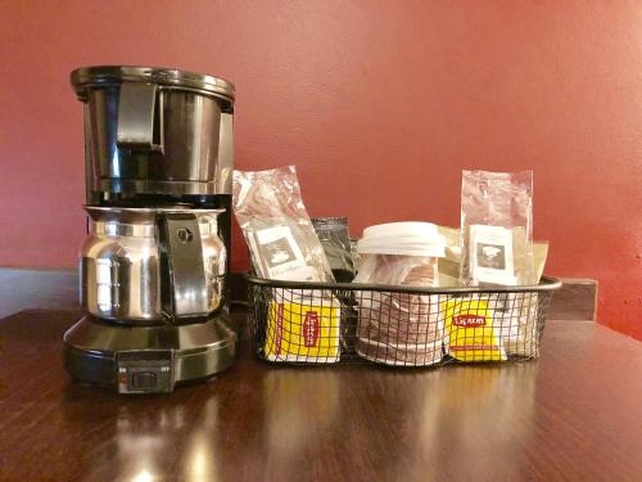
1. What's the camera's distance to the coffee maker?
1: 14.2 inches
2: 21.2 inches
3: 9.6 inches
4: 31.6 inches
2
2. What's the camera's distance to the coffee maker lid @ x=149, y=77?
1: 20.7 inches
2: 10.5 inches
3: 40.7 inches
1
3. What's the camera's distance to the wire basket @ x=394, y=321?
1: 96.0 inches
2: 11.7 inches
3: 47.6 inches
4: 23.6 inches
4
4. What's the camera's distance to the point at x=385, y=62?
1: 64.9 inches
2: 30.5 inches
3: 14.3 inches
2
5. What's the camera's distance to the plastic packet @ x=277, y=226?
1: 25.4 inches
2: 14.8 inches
1
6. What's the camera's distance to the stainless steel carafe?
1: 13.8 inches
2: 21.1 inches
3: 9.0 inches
2
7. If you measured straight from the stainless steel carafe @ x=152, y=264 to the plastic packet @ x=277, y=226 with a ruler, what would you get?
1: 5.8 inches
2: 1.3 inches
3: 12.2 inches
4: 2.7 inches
1
